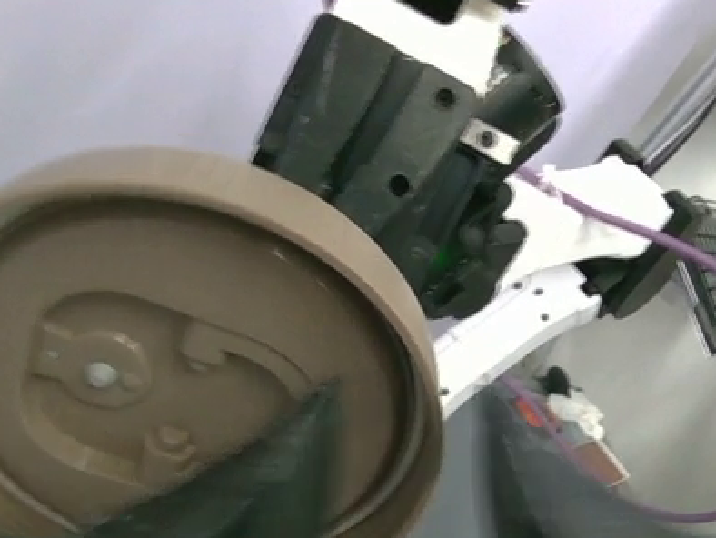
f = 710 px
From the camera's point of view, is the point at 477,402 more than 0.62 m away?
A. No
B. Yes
B
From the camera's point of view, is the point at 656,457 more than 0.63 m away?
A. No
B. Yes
B
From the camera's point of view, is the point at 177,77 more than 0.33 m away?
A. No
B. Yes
B
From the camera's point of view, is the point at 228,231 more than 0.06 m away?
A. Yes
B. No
A
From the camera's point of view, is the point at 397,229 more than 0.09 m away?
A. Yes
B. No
A
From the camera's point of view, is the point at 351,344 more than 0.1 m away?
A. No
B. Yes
B
